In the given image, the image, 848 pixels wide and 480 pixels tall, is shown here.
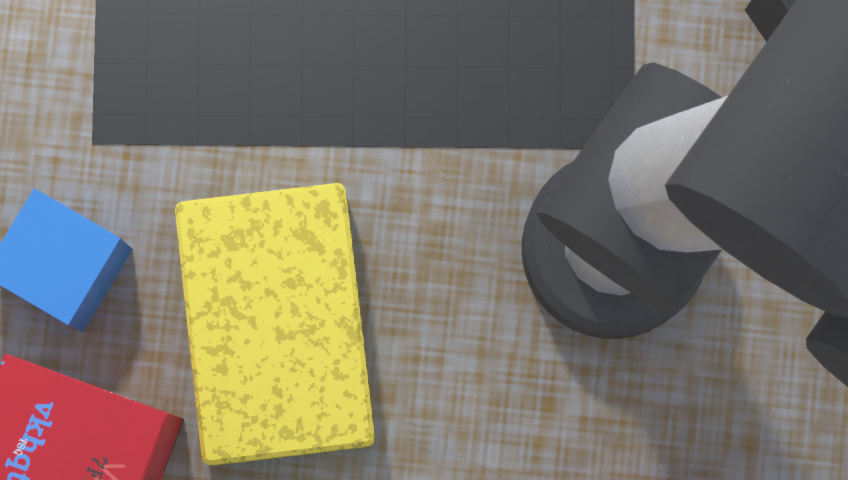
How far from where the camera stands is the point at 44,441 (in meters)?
0.901

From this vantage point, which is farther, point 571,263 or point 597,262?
point 571,263

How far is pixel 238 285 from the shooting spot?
94.5 cm

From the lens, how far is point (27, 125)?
982 mm

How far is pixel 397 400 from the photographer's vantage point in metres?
0.968

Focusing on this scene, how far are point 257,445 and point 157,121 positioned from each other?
0.155m

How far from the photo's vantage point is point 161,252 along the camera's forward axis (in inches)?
38.40

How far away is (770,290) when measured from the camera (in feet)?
3.197

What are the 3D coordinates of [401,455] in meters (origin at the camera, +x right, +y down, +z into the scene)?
(-0.010, 0.095, 0.965)

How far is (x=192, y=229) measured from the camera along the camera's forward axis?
948 mm

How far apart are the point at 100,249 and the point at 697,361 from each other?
0.873 ft

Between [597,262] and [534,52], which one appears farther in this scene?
[534,52]

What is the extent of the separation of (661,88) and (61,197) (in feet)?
1.078

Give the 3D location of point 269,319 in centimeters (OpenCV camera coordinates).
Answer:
(-6.6, 3.4, 94.4)

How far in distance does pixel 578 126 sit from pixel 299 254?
140mm

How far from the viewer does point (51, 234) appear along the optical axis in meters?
0.933

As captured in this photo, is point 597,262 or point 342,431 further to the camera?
point 342,431
